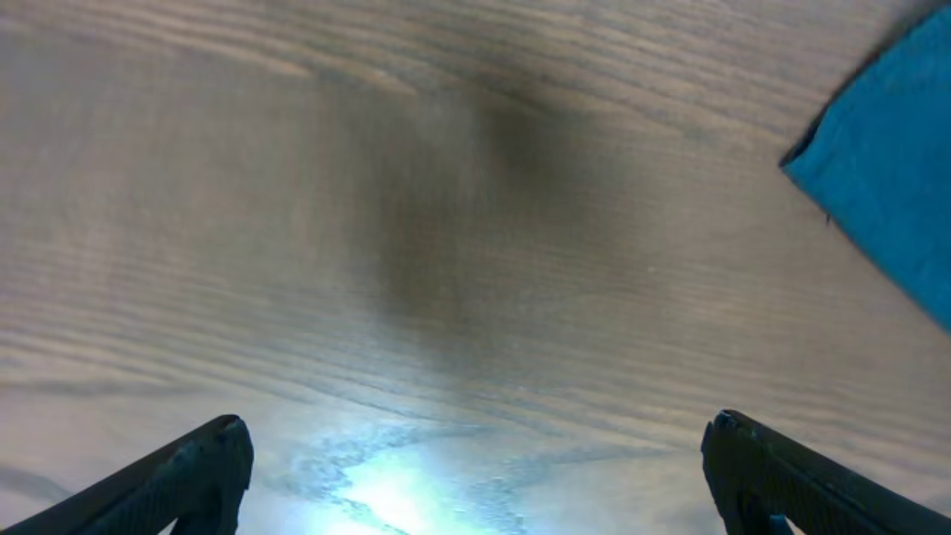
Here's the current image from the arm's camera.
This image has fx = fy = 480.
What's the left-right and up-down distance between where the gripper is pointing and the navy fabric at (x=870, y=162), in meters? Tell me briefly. 0.242 m to the right and 0.001 m up, roughly.
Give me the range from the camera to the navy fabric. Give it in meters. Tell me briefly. Looks like 0.295 m.
